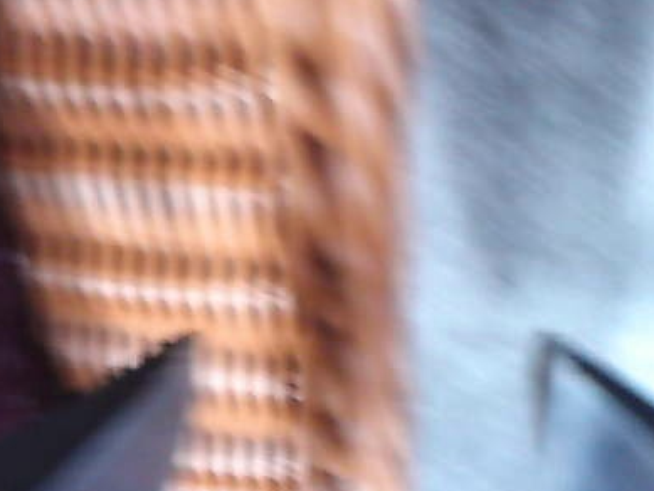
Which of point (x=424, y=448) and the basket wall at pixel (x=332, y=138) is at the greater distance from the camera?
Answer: The basket wall at pixel (x=332, y=138) sits farther back.
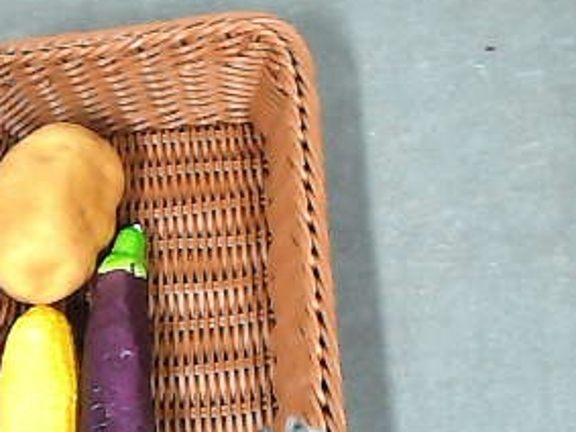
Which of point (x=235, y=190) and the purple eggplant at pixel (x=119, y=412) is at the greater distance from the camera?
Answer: Point (x=235, y=190) sits farther back.
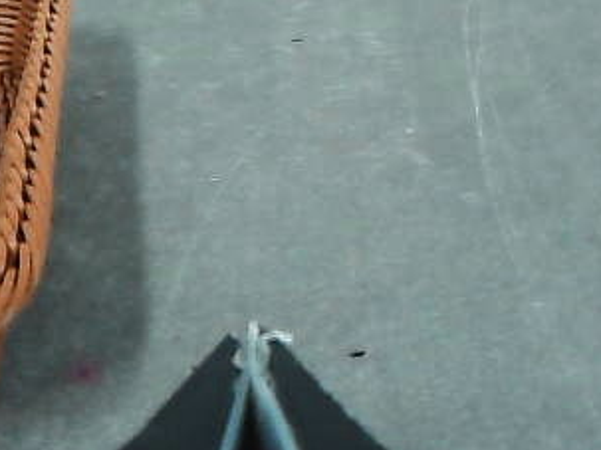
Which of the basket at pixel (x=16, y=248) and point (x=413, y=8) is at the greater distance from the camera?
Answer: Point (x=413, y=8) sits farther back.
